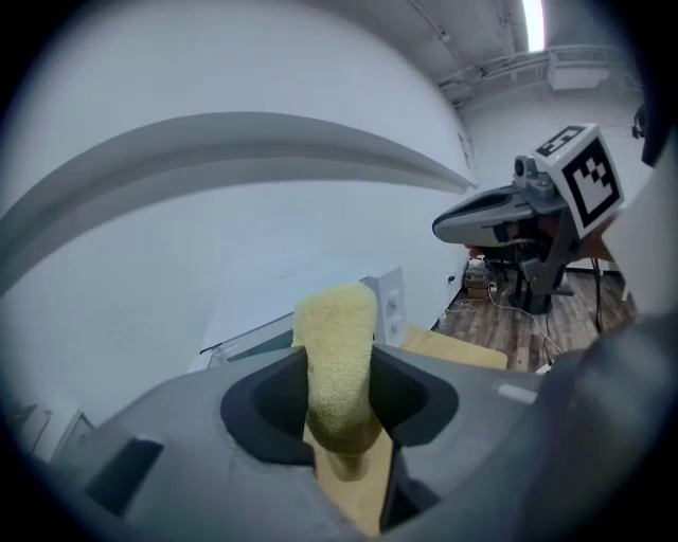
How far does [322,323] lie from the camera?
84 mm

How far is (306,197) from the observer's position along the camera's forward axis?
22.74 inches

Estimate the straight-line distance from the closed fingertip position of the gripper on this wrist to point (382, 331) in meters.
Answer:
0.307

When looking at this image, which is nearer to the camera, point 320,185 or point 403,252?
point 320,185

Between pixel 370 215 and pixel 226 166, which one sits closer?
pixel 226 166

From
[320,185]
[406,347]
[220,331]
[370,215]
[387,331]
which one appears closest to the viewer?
[220,331]

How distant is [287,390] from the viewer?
2.42 inches

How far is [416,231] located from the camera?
103.7cm

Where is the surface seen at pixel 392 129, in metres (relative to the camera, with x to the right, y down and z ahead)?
(0.264, -0.695, 0.621)

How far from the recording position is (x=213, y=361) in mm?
171

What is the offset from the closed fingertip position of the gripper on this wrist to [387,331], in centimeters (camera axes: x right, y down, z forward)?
(11.3, 10.5, 26.9)

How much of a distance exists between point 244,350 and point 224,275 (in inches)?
12.60

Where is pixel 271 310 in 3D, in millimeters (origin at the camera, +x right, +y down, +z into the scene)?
(-130, 79, 288)

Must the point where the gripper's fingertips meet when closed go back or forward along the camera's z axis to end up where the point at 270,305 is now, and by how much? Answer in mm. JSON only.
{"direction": "forward", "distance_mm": 206}

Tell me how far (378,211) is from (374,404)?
2.785 feet

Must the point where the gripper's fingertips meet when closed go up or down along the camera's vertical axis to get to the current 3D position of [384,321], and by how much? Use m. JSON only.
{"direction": "down", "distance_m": 0.072}

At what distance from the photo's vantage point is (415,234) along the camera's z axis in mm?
1030

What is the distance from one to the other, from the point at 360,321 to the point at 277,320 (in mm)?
207

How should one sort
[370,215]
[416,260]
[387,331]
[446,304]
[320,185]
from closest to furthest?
[387,331] < [320,185] < [370,215] < [416,260] < [446,304]

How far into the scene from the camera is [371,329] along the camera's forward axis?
0.092 metres

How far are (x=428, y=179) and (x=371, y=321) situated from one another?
1522 millimetres

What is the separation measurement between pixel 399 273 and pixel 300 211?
41.8 centimetres

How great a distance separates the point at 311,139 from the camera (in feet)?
1.693

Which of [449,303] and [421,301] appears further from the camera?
[449,303]

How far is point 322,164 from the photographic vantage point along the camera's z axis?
1.970ft

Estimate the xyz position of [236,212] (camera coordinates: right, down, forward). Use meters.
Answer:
(-0.327, -0.184, 0.444)

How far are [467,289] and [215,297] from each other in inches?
90.52
